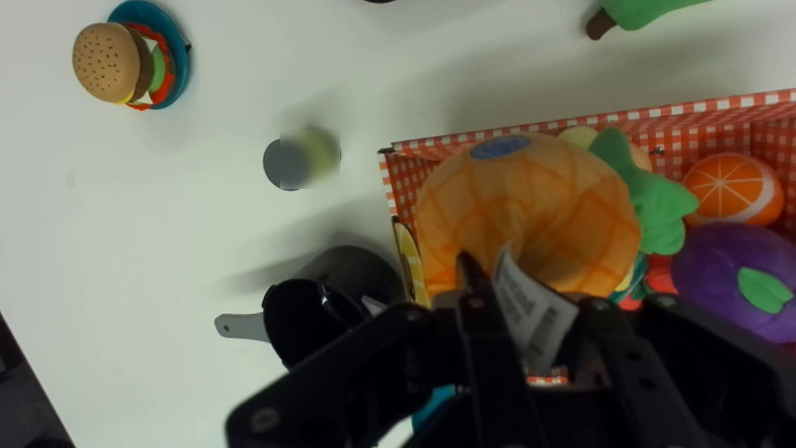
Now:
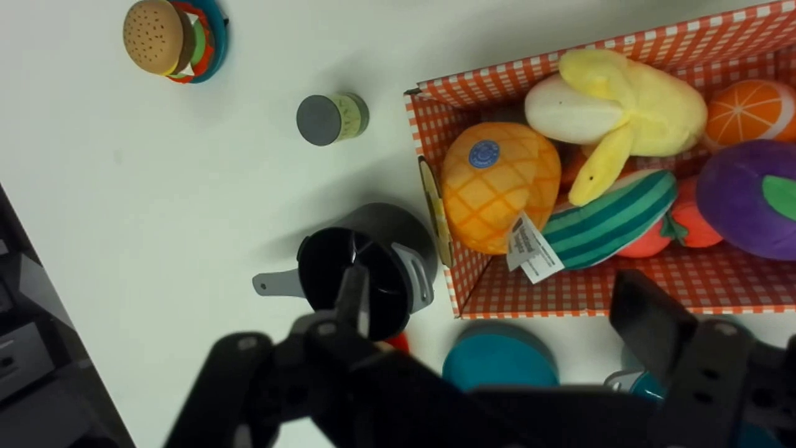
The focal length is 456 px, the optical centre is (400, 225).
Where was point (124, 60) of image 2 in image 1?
[75, 84]
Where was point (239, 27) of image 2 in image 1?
[203, 54]
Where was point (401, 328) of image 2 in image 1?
hidden
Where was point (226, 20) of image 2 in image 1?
[188, 45]
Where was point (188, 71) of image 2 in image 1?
[145, 99]
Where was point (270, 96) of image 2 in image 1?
[236, 128]
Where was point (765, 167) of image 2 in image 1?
[741, 256]
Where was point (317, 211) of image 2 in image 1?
[283, 248]
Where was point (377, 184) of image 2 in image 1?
[347, 223]
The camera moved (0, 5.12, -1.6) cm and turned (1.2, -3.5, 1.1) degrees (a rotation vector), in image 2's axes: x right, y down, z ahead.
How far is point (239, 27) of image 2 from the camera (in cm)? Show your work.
Same point in image 1: (203, 54)
Lens distortion: small
Without the rotation = (203, 54) rotated by (-1.2, 3.5, -1.1) degrees = (234, 72)
Parallax in y = 72 − 27 = 45 px
Pixels from centre = 72 − 225 = -153 px
Depth = (focal length × move down − pixels from centre × move ahead) / parallax = (456 × 5.12 − (-153) × (-1.6)) / 45 = (2334.72 − 244.8) / 45 = 2089.92 / 45 = 46.4 cm
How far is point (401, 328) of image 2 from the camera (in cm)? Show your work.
Same point in image 1: hidden, so can't triangulate
Depth ≈ 39.2 cm
